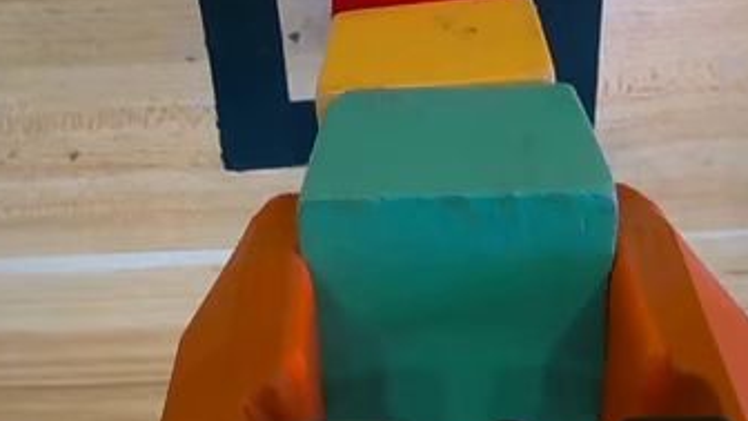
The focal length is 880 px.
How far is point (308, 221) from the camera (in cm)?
11.3
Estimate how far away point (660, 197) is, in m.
0.25
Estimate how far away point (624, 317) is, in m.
0.11
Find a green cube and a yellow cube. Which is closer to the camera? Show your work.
Green cube: pixel (455, 203), depth ~ 11.1 cm
Yellow cube: pixel (470, 41), depth ~ 15.4 cm
Compare the depths: 11.1 < 15.4
Closer to the camera: green cube
